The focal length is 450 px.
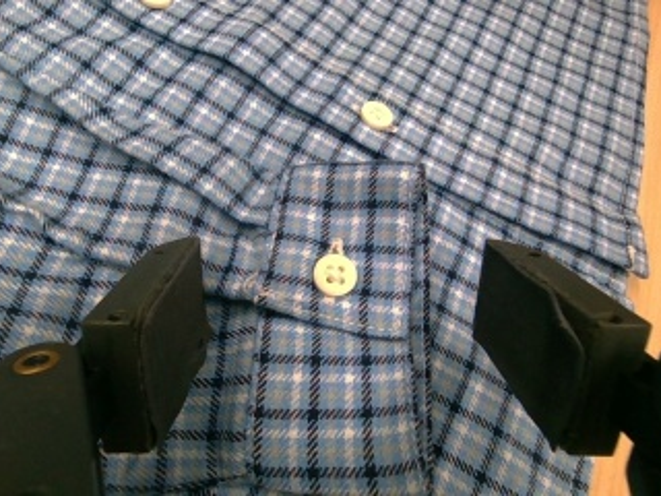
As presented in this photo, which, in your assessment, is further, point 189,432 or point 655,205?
point 655,205

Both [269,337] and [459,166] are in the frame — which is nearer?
[269,337]

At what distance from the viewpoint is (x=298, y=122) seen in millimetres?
133

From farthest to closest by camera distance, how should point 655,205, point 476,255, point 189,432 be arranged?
1. point 655,205
2. point 476,255
3. point 189,432

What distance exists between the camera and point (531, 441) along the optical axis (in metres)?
0.10

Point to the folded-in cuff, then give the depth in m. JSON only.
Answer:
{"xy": [345, 255], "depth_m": 0.108}

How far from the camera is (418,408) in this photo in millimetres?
99

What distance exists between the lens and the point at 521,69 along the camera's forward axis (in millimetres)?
167

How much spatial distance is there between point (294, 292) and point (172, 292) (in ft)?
0.11

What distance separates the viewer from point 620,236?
0.13 metres

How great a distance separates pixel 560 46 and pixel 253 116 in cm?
12.9

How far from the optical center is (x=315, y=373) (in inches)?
3.73

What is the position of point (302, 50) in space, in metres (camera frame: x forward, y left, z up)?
(0.144, 0.009, 0.064)

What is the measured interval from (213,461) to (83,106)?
0.09 meters

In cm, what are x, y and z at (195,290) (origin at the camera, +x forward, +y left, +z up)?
(8.1, 2.5, -0.8)

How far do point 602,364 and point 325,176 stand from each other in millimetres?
70

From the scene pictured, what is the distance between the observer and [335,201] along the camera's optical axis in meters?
0.11

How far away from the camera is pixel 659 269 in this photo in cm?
14.3
